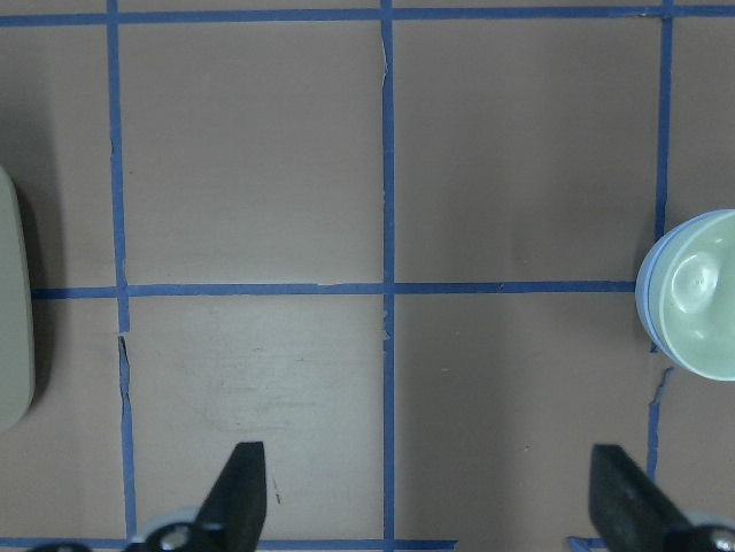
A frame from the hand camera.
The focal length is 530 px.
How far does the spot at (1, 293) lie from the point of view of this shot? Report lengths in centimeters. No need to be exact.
Roughly 46 cm from the viewpoint.

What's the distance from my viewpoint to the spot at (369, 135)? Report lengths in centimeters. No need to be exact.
The camera is 47 cm from the spot at (369, 135).

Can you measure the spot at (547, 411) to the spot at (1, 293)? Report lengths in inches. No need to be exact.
About 19 in apart.

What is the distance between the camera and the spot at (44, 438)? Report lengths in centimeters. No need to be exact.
Close to 50 cm.

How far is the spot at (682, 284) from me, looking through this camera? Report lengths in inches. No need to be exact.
It's 18 in away.

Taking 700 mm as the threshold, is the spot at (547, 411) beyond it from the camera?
No

